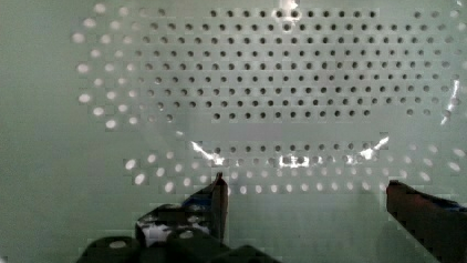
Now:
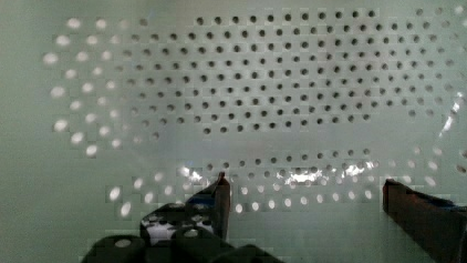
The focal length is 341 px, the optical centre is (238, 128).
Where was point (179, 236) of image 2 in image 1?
on the gripper
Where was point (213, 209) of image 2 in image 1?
on the gripper
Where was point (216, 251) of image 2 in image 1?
on the gripper
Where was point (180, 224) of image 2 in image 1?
on the gripper
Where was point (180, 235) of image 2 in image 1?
on the gripper
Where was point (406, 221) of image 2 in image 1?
on the gripper
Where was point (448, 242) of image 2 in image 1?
on the gripper
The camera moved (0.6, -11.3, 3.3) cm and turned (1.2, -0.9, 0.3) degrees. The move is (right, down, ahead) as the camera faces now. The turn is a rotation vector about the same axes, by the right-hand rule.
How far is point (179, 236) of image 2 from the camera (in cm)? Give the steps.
Same point in image 1: it moves with the camera, so can't triangulate
Depth: about 10.2 cm
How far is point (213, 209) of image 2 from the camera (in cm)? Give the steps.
Same point in image 1: it moves with the camera, so can't triangulate
Depth: about 12.3 cm
